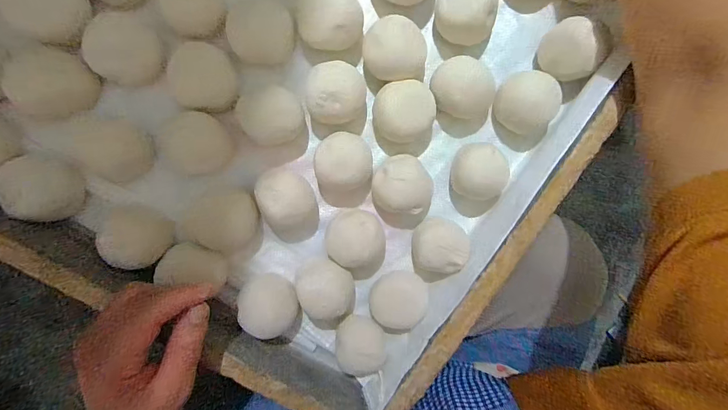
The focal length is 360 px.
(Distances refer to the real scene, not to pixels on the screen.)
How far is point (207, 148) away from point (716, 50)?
0.37 m

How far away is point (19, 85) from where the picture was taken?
27.4cm

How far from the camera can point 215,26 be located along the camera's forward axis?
29.8 centimetres

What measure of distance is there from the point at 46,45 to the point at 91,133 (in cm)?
6.9

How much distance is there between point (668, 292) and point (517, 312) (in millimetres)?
215

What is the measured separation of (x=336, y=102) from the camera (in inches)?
11.68

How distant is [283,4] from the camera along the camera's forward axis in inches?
12.47

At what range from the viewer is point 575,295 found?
0.37m

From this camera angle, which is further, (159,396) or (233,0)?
(233,0)

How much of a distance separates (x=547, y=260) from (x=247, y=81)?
0.36 metres

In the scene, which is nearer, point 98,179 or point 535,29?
point 98,179

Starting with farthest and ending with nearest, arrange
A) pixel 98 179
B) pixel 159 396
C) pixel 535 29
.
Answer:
pixel 535 29 > pixel 98 179 > pixel 159 396

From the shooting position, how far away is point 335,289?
0.33 metres

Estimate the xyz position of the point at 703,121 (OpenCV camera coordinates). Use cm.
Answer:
(21.5, -5.2, 22.6)

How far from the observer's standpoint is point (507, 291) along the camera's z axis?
16.37 inches

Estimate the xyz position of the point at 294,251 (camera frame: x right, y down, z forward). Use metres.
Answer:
(-0.067, 0.045, 0.343)

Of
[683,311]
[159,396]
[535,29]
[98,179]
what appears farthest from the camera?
[535,29]

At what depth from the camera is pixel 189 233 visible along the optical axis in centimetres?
31.4

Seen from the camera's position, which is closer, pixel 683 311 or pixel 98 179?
pixel 683 311

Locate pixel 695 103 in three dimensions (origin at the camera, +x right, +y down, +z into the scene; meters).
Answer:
(0.213, -0.065, 0.229)

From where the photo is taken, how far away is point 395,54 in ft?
1.03

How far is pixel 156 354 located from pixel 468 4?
351mm

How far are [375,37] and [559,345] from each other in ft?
1.17
